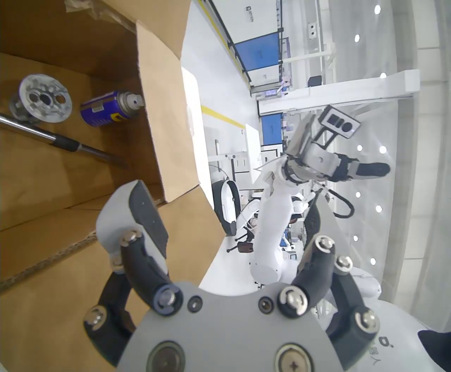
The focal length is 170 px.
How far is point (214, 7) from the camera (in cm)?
242.3
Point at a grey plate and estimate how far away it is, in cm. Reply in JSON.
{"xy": [229, 327], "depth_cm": 5.3}
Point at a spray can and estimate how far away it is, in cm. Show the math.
Pixel: (103, 112)
Edge pixels: (108, 93), (116, 121)
Apparent size = sqrt((116 - 108)^2 + (121 - 93)^2) = 29 px
Physical size ≈ 4.1 cm
Distance = focal length * physical size / apparent size = 170 * 4.1 / 29 = 24.0 cm
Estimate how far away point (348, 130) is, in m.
0.293
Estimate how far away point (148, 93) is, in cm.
20.5
